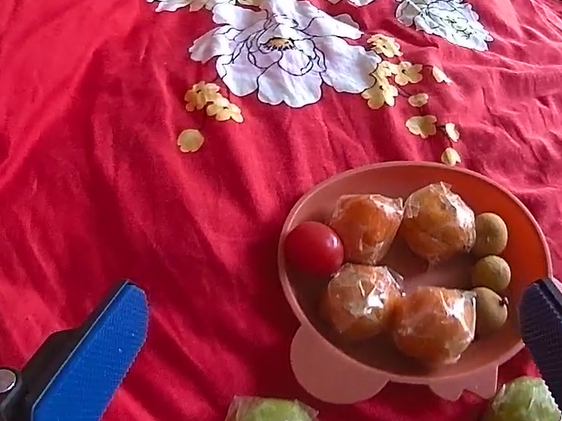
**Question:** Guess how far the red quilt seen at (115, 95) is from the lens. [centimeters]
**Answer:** The depth is 30.2 centimeters.

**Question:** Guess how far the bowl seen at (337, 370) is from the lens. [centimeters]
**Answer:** The depth is 19.7 centimeters.

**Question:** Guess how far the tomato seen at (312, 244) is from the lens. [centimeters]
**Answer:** The depth is 22.7 centimeters.

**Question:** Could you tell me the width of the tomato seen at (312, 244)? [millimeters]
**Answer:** I'd put it at 31 millimeters.

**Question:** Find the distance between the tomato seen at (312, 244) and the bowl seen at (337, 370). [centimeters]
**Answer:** About 6.3 centimeters, straight-line.

